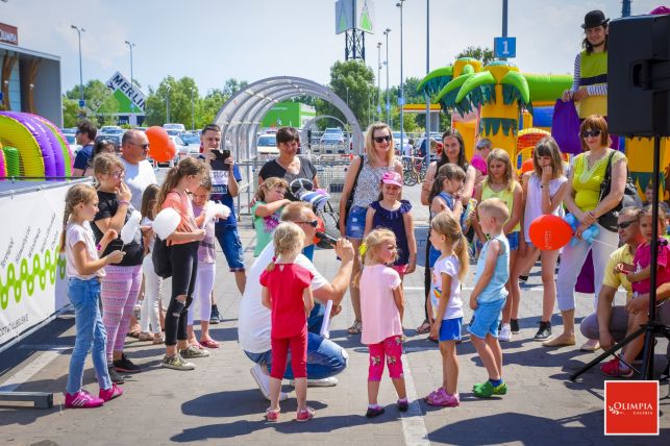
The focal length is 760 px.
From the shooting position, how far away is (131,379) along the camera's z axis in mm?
6105

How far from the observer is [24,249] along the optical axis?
5824mm

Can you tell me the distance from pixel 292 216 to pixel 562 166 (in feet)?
10.4

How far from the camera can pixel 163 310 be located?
802 cm

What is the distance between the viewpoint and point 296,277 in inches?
193

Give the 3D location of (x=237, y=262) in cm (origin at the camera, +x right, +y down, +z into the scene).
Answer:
(-101, 40, 778)

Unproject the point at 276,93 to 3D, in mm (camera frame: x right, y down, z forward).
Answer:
(-1387, -3085, 18000)

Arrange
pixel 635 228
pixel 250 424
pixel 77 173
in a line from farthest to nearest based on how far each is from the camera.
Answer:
1. pixel 77 173
2. pixel 635 228
3. pixel 250 424

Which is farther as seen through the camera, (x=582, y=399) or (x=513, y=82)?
(x=513, y=82)

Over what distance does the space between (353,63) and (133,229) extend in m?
59.7

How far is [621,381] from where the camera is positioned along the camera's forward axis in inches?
208

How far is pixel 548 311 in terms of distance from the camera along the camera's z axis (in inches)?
286

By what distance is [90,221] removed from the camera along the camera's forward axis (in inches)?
233

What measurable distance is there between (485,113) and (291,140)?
7.28 m

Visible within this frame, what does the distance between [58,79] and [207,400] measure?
88.4 feet

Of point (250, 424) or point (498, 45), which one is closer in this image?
point (250, 424)

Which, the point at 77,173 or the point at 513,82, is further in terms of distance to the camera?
the point at 513,82

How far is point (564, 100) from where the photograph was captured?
9539mm

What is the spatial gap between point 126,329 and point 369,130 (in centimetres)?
291

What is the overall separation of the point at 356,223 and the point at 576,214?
6.64ft

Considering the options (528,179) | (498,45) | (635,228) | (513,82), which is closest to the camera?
(635,228)

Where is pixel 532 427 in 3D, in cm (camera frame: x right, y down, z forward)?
(130, 134, 497)

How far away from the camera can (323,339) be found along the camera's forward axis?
18.2 ft
